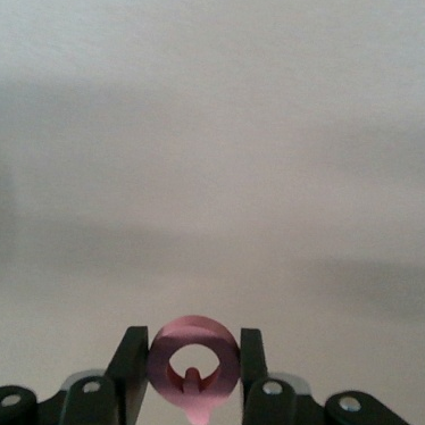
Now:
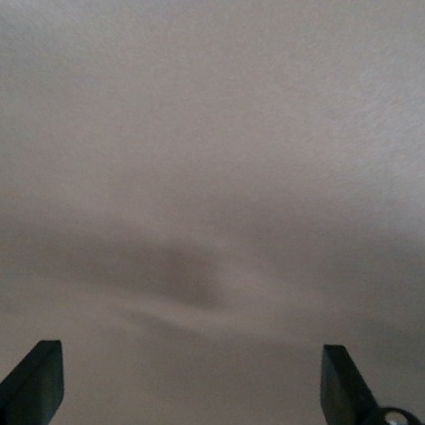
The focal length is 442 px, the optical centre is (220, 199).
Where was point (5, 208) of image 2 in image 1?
[62, 186]
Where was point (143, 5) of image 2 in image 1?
[103, 25]
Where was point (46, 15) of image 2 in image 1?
[48, 54]
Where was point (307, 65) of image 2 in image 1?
[226, 27]
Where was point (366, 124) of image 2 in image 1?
[286, 56]
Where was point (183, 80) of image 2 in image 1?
[144, 67]
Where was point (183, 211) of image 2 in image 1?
[173, 159]
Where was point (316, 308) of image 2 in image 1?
[295, 209]
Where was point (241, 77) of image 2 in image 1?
[182, 52]
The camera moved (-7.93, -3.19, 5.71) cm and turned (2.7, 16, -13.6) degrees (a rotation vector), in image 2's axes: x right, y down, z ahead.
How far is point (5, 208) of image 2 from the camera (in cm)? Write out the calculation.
Same point in image 1: (62, 186)
Lens distortion: small
With the camera's turn undone = (62, 186) rotated by (-2.7, -16, 13.6) degrees = (-89, 148)
Parallax in x = -89 - 5 = -94 px
Pixels from centre = -89 - 220 = -309 px
Depth = (focal length · move right - pixels from centre · move ahead) / parallax = (442 · (-7.93) - (-309) · 5.71) / (-94) = (-3505.06 - (-1764.39)) / (-94) = -1740.67 / (-94) = 18.5 cm
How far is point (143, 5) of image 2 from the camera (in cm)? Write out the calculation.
Same point in image 1: (103, 25)
Lens distortion: small
With the camera's turn undone = (103, 25) rotated by (-2.7, -16, 13.6) degrees = (10, -8)
Parallax in x = 10 - 143 = -133 px
Pixels from centre = 10 - 220 = -210 px
Depth = (focal length · move right - pixels from centre · move ahead) / parallax = (442 · (-7.93) - (-210) · 5.71) / (-133) = (-3505.06 - (-1199.1)) / (-133) = -2305.96 / (-133) = 17.3 cm
